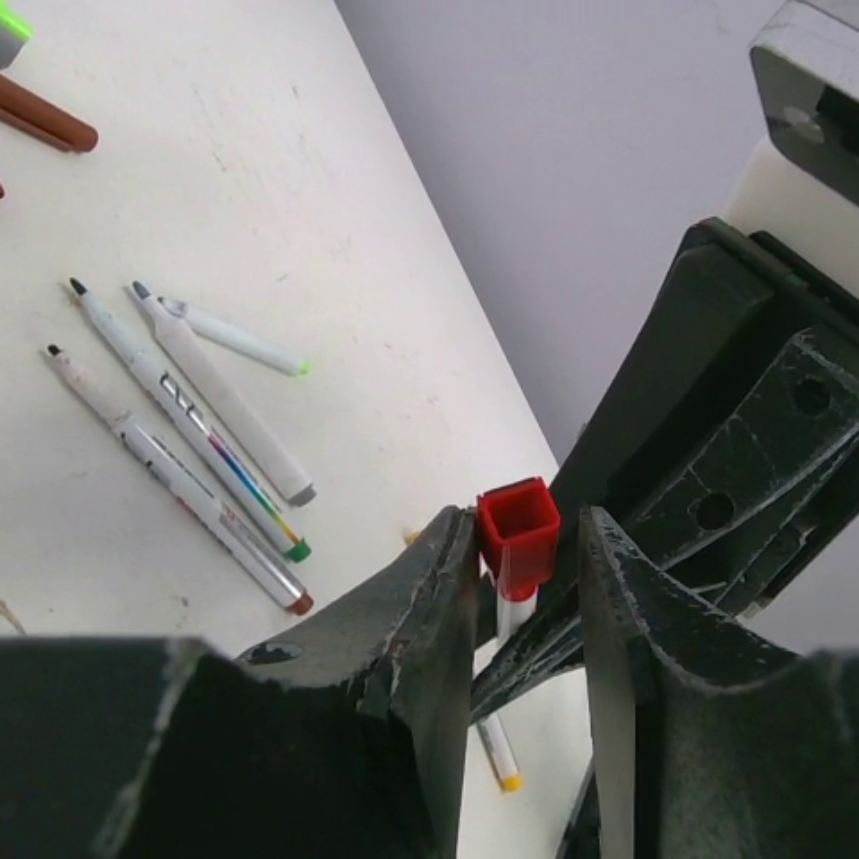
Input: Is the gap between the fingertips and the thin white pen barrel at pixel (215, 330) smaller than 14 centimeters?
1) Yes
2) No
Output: 2
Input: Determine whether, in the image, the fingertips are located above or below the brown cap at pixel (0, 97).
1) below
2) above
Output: 1
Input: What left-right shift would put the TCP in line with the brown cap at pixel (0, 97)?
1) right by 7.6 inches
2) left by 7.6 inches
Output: 2
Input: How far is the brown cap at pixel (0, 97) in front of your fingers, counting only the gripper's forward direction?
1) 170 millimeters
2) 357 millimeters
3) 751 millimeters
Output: 1
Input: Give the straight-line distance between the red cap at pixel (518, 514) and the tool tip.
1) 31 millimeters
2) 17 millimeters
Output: 2
